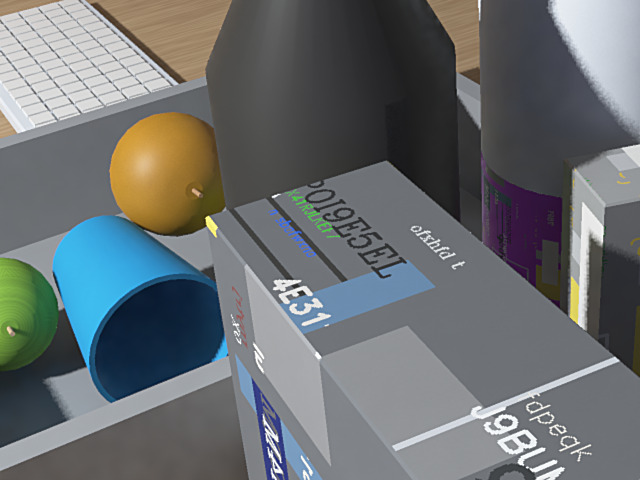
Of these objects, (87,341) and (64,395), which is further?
(64,395)

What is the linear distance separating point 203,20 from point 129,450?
64.2 centimetres

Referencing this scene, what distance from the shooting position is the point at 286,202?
354 millimetres

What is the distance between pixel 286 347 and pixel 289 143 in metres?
0.093

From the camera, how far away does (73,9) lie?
108.6 cm

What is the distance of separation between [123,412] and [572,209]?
0.209m

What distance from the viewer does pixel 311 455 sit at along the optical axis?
0.323 m

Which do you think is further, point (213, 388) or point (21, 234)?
point (21, 234)

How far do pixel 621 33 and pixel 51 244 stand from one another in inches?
17.67

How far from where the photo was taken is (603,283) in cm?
42.4

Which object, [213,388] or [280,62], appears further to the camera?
[213,388]

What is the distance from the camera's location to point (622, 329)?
0.438m

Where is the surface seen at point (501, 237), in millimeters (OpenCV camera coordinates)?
(77, -1, 501)

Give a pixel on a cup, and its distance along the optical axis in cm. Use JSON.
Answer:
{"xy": [148, 320], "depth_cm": 66.1}

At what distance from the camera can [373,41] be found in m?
0.376

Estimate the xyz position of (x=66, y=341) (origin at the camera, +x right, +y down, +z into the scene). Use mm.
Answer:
(-145, 58, 674)

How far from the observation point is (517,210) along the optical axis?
0.484 meters

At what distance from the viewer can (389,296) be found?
0.308m
